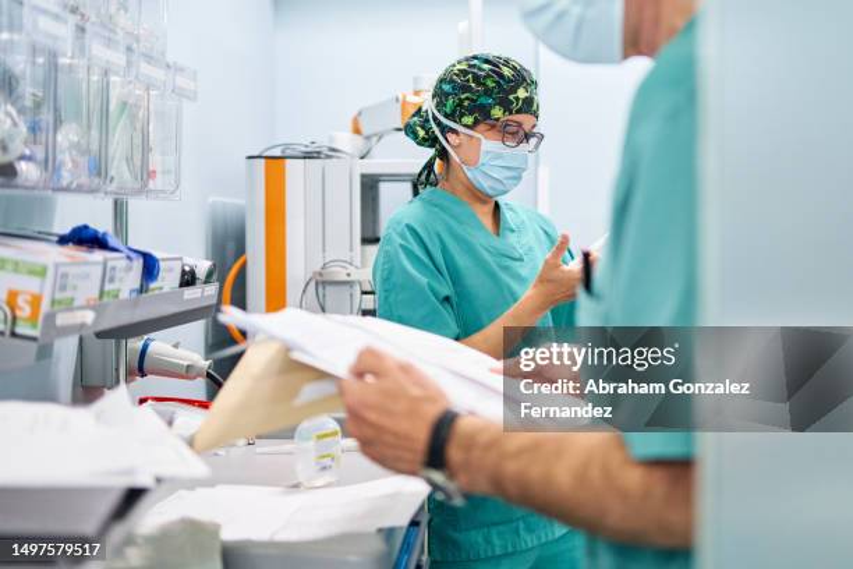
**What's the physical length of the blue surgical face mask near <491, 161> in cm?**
Roughly 22 cm.

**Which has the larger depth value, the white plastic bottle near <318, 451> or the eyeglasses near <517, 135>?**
The eyeglasses.

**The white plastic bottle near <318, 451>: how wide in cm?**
Roughly 7 cm.

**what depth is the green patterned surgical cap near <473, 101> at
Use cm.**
Roughly 229 cm.

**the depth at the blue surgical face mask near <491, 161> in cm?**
Roughly 231 cm.

